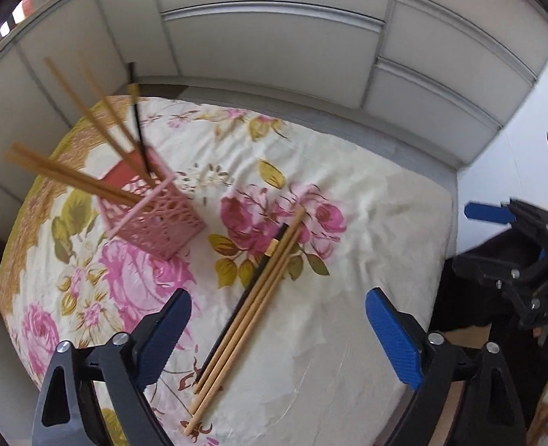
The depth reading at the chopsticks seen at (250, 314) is 22 cm.
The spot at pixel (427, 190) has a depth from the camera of 26 cm.
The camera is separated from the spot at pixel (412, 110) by 53 cm.
